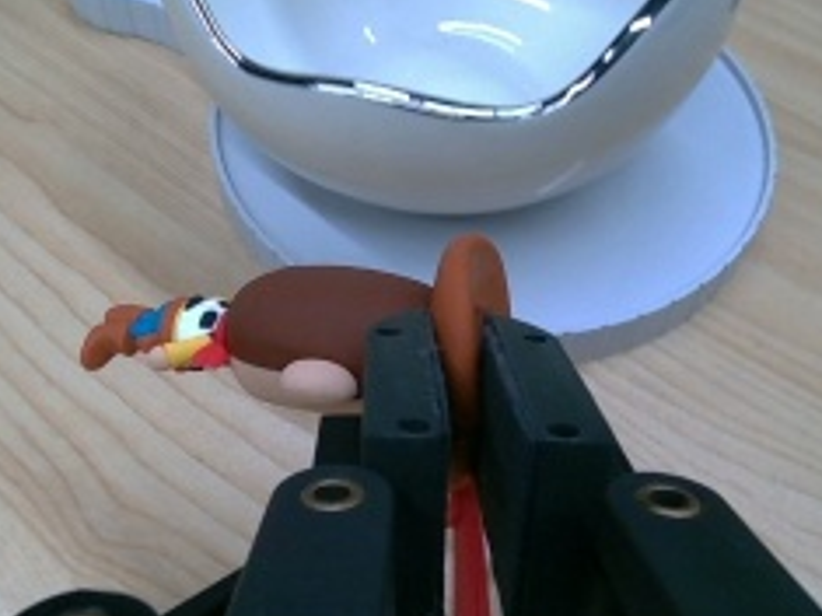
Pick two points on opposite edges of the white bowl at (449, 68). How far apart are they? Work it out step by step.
Real span ~ 10.7 cm
Edges: (201, 73), (701, 73)
Span in pixels = 701 - 201 = 500 px
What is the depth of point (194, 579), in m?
0.168
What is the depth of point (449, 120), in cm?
14.7
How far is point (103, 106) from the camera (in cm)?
24.8
